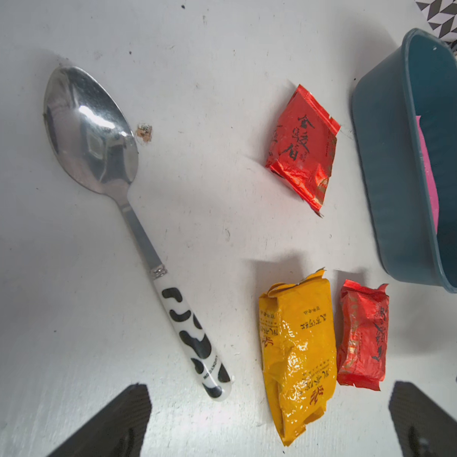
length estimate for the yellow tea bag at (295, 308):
9.7 centimeters
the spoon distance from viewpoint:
11.7 centimeters
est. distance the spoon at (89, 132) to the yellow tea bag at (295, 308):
15.6 centimeters
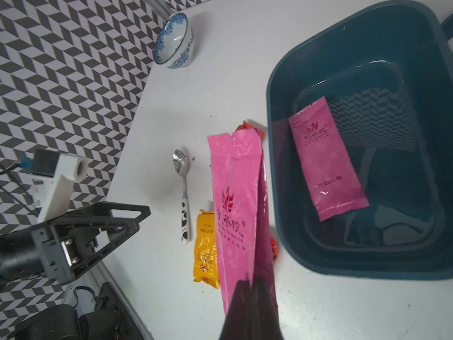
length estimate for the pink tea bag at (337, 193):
13.2 centimeters
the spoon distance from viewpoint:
39.4 centimeters
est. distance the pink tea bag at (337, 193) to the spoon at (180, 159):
28.9 centimeters
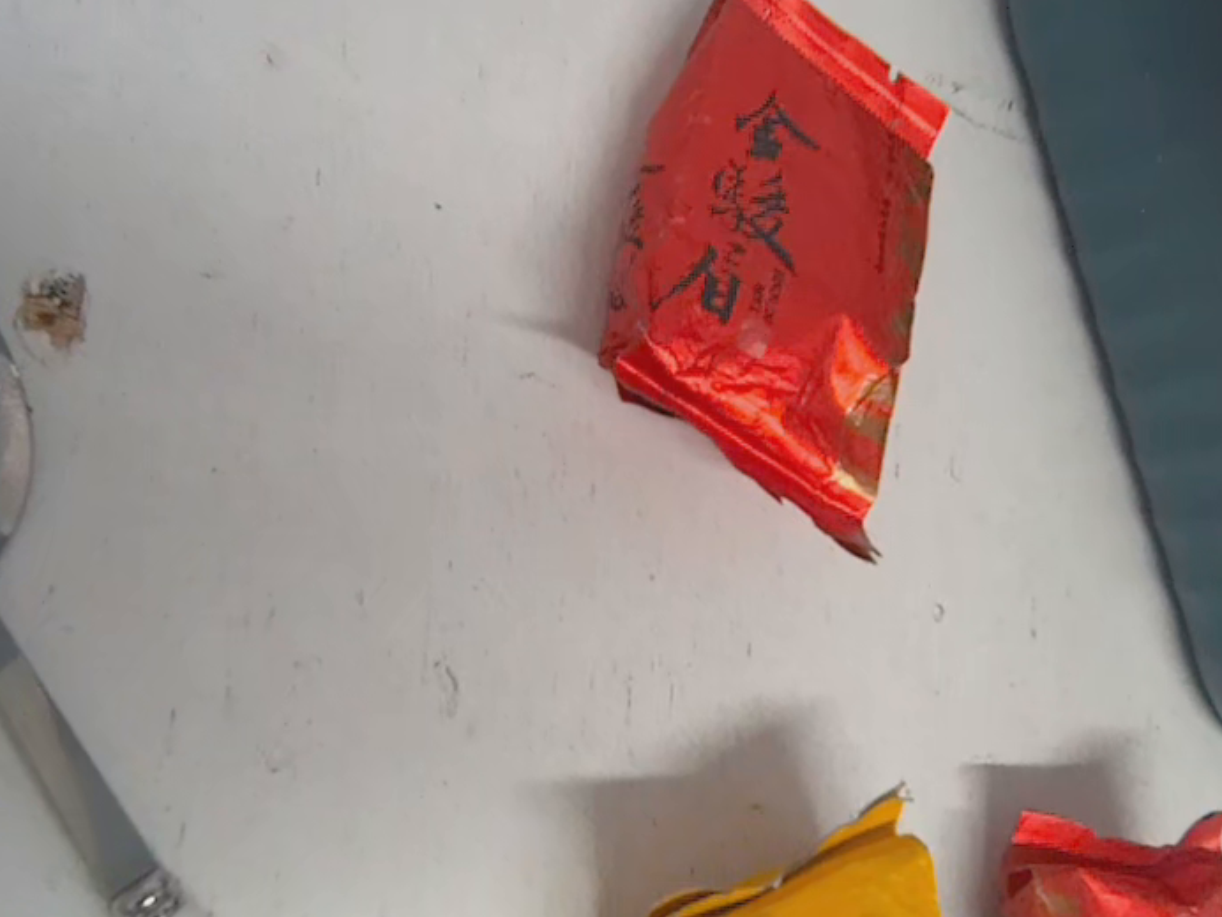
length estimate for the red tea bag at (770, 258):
8.6 centimeters
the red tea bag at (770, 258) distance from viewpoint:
20.4 centimeters
